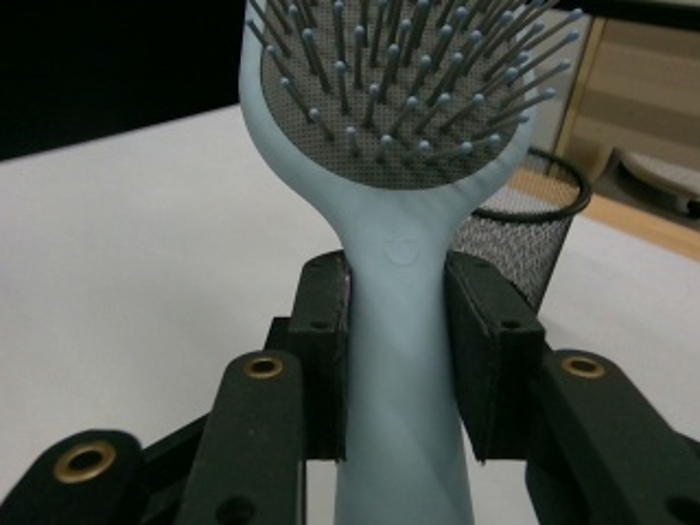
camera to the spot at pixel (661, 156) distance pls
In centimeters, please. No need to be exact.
127 centimeters
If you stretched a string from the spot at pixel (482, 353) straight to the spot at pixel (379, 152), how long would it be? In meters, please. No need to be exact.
0.04 meters
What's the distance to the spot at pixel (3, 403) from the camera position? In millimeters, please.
235 millimeters
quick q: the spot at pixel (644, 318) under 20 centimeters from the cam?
No
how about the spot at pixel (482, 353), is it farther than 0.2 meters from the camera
No
